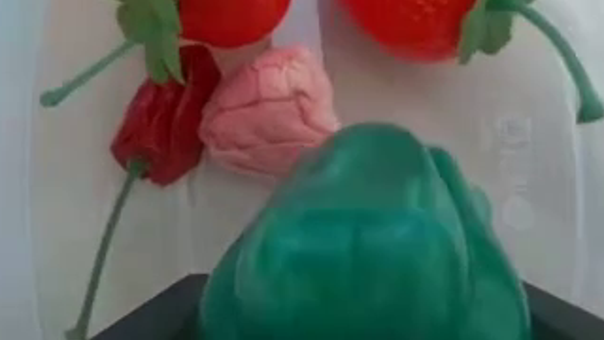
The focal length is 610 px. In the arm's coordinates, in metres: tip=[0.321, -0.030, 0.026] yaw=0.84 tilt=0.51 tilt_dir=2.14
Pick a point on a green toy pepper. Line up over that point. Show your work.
Green toy pepper: at (365, 308)
Spot straight below the gripper: (358, 290)
Error right in the image: about -0.008 m
Error up in the image: about 0.000 m
Image right, in the arm's axes = (cos(yaw), sin(yaw)) = (cos(0.84), sin(0.84)) = (0.667, 0.745)
Image up, in the arm's axes = (-sin(yaw), cos(yaw)) = (-0.745, 0.667)
Move = error right * image right + error up * image up = -0.008 * (0.667, 0.745) + 0.000 * (-0.745, 0.667) = (-0.005, -0.006) m
New position = tip + move = (0.321, -0.030) + (-0.005, -0.006) = (0.316, -0.036) m
Distance to move = sqrt((-0.005)^2 + (-0.006)^2) = 0.008 m
Already lined up (within 0.02 m)? 0.008 < 0.02, so yes
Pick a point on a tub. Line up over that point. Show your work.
Tub: at (0, 129)
Spot straight below the gripper: (358, 290)
Error right in the image: about -0.075 m
Error up in the image: about 0.035 m
Image right, in the arm's axes = (cos(yaw), sin(yaw)) = (cos(0.84), sin(0.84)) = (0.667, 0.745)
Image up, in the arm's axes = (-sin(yaw), cos(yaw)) = (-0.745, 0.667)
Move = error right * image right + error up * image up = -0.075 * (0.667, 0.745) + 0.035 * (-0.745, 0.667) = (-0.076, -0.033) m
New position = tip + move = (0.321, -0.030) + (-0.076, -0.033) = (0.245, -0.063) m
Distance to move = sqrt((-0.076)^2 + (-0.033)^2) = 0.083 m
Already lined up (within 0.02 m)? 0.083 >= 0.02, so no
